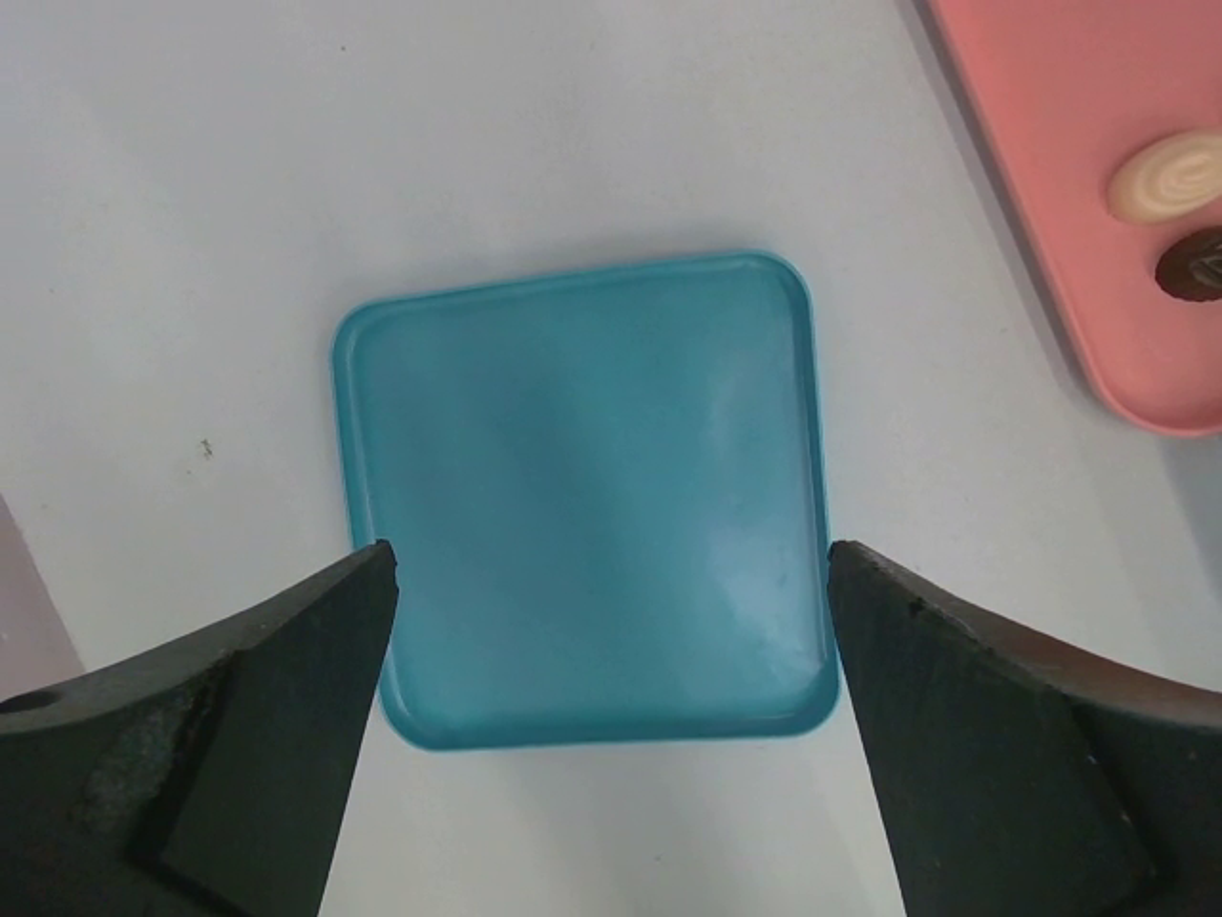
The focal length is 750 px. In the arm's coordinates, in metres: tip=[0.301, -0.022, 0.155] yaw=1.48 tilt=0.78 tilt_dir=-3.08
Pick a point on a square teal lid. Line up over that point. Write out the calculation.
Square teal lid: at (583, 459)
Going straight down, the gripper lands at: (668, 470)
Error right in the image ≈ -0.033 m
Error up in the image ≈ 0.004 m
Image right, in the arm's axes = (cos(yaw), sin(yaw)) = (cos(1.48), sin(1.48)) = (0.091, 0.996)
Image up, in the arm's axes = (-sin(yaw), cos(yaw)) = (-0.996, 0.091)
Move = error right · image right + error up · image up = -0.033 · (0.091, 0.996) + 0.004 · (-0.996, 0.091) = (-0.007, -0.033) m
Goal = tip + move = (0.301, -0.022) + (-0.007, -0.033) = (0.294, -0.055) m
Length of the move = √((-0.007)² + (-0.033)²) = 0.034 m
Lined up before moving (within 0.02 m)? 0.034 ≥ 0.02, so no
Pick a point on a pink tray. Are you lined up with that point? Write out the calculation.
Pink tray: at (1075, 81)
Going straight down, the gripper lands at: (668, 470)
Error right in the image ≈ 0.138 m
Error up in the image ≈ 0.135 m
Image right, in the arm's axes = (cos(yaw), sin(yaw)) = (cos(1.48), sin(1.48)) = (0.091, 0.996)
Image up, in the arm's axes = (-sin(yaw), cos(yaw)) = (-0.996, 0.091)
Move = error right · image right + error up · image up = 0.138 · (0.091, 0.996) + 0.135 · (-0.996, 0.091) = (-0.122, 0.150) m
Goal = tip + move = (0.301, -0.022) + (-0.122, 0.150) = (0.179, 0.128) m
Length of the move = √((-0.122)² + 0.150²) = 0.193 m
Lined up (within 0.02 m)? 0.193 ≥ 0.02, so no
